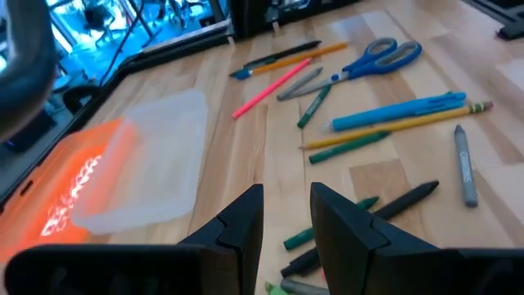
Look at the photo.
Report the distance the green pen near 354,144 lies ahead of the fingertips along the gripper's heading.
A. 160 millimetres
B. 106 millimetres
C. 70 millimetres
A

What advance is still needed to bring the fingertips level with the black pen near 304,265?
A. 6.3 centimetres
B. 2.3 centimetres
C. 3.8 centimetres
A

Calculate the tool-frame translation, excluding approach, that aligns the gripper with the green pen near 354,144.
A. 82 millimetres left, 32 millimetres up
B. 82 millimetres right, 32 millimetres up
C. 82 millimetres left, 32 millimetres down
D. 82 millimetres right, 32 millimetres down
D

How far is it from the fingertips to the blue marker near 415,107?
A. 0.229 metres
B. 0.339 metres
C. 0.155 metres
A

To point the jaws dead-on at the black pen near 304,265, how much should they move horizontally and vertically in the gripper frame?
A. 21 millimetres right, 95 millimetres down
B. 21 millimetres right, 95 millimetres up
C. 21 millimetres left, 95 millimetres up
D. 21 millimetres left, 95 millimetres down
A

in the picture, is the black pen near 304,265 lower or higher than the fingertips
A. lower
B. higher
A

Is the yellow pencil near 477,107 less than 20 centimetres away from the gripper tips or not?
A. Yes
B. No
B

